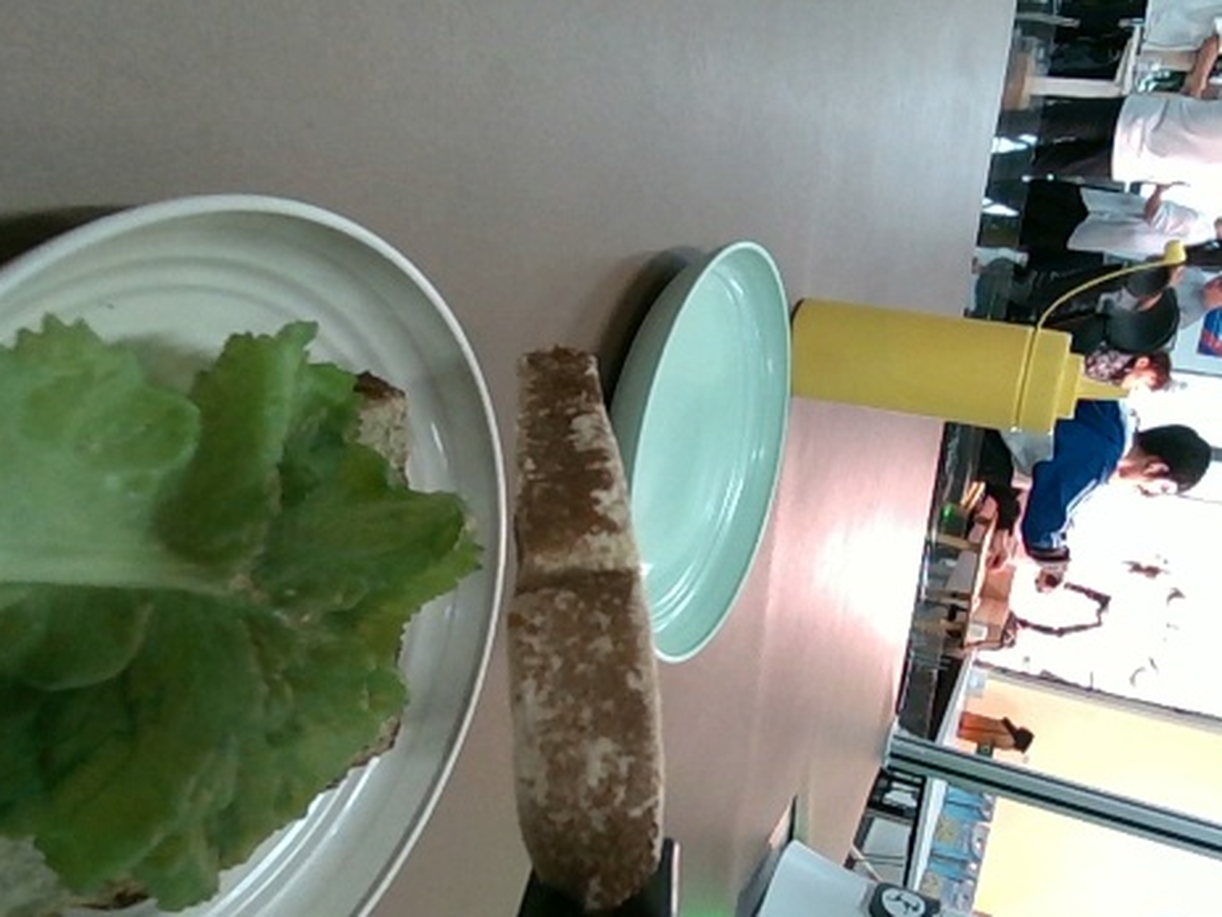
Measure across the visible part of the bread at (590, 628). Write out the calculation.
True size ≈ 1.8 cm
Edge pixels: (508, 632), (647, 626)
Size in pixels = √((647 − 508)² + (632 − 626)²) = 139 px
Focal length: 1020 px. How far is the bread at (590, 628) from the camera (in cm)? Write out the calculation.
Distance from the camera = focal length × true size ÷ size in pixels = 1020 × 1.8 ÷ 139 = 13.2 cm
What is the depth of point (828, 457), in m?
0.818
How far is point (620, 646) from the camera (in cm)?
13.3
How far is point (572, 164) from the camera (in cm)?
36.3
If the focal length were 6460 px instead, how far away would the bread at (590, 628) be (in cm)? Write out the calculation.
Distance from the camera = focal length × true size ÷ size in pixels = 6460 × 1.8 ÷ 139 = 83.7 cm
